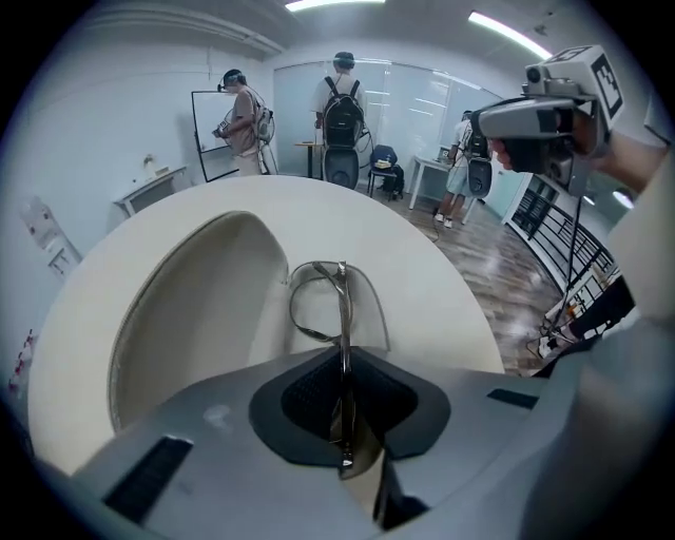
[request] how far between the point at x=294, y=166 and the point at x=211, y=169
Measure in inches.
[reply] About 69.8in apart.
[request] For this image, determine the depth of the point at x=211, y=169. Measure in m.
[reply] Roughly 1.821m from the viewpoint.
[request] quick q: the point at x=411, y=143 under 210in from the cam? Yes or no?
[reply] Yes
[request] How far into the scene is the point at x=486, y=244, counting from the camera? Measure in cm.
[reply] Maybe 172.4cm.
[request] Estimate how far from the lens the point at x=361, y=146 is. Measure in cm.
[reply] Its depth is about 255.5cm.
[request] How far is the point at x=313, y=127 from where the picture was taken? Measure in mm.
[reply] Close to 2445mm.
